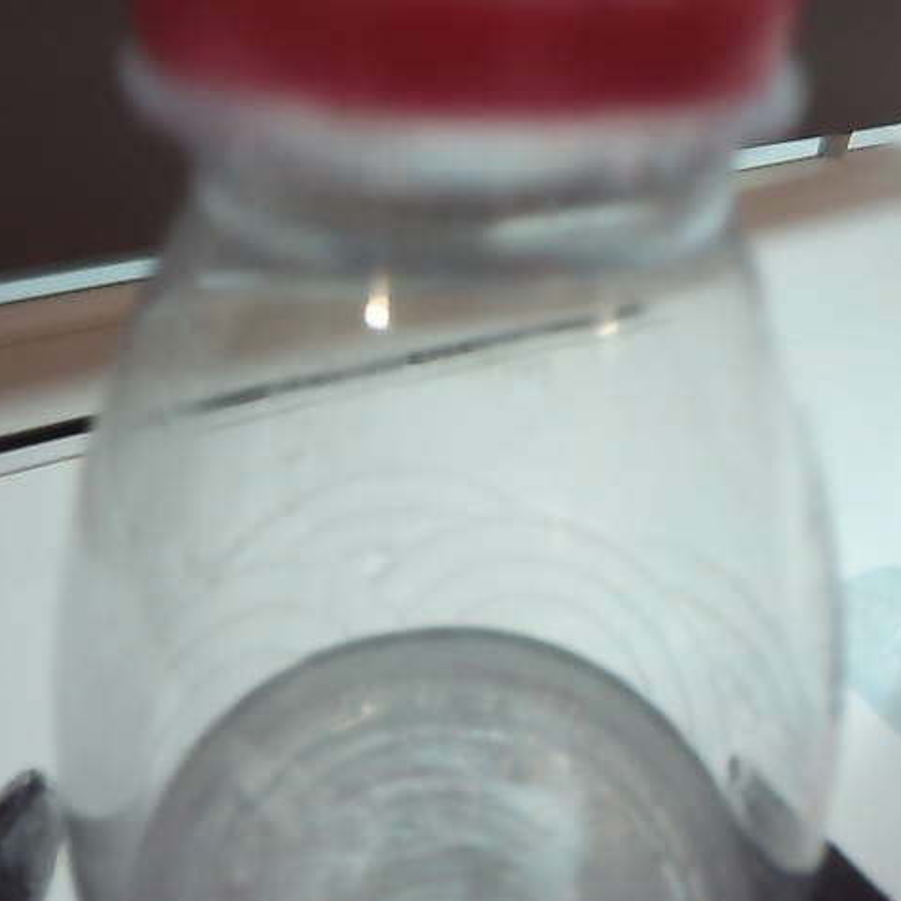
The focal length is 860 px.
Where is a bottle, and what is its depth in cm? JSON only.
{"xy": [445, 618], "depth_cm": 27.7}
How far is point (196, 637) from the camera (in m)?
0.268
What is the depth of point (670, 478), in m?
0.354
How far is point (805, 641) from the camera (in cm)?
29.0
